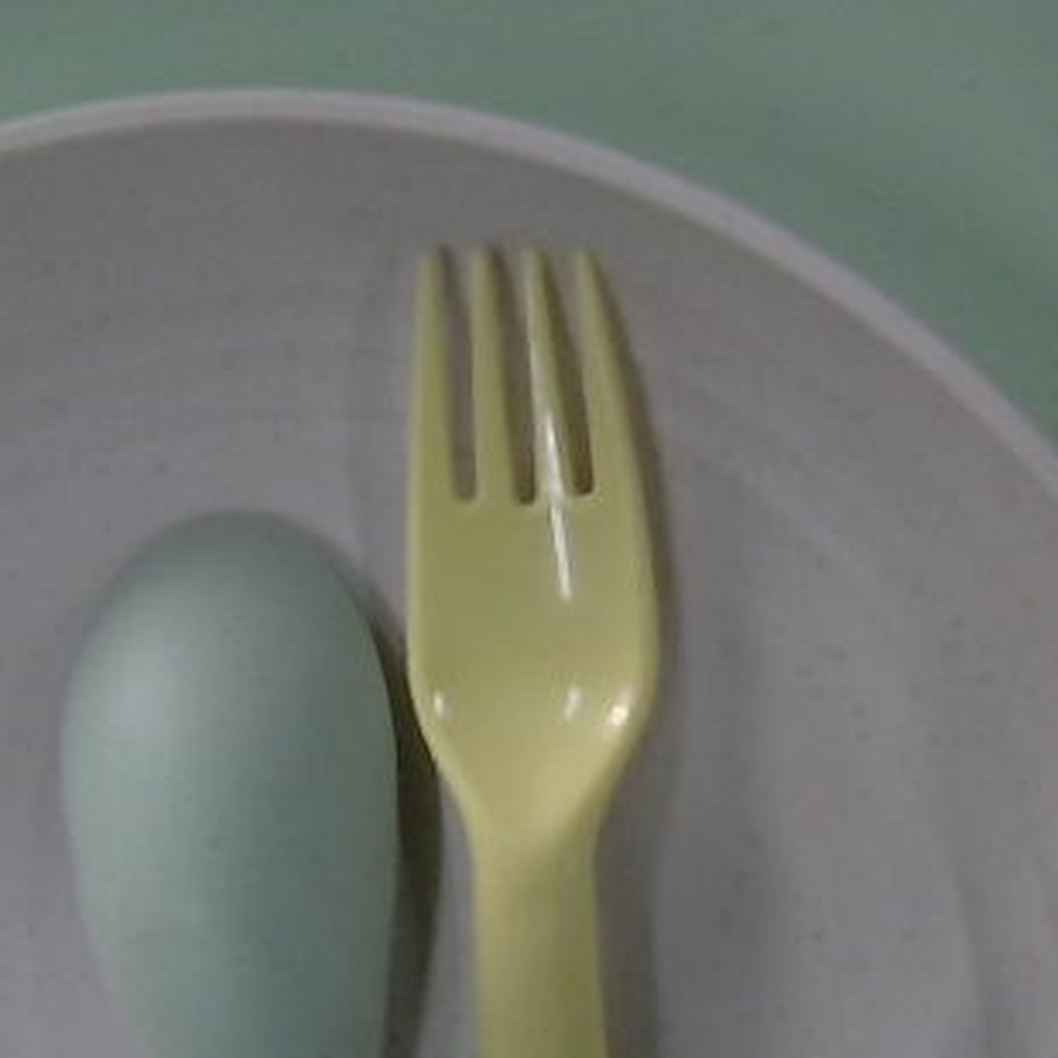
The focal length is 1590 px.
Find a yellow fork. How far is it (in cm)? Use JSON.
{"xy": [532, 693], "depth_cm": 15.9}
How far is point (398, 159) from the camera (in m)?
0.14
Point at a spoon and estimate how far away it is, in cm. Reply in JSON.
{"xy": [237, 830], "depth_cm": 15.7}
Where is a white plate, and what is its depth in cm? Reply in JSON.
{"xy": [960, 933], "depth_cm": 16.0}
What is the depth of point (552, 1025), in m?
0.16
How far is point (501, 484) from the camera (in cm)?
15.8
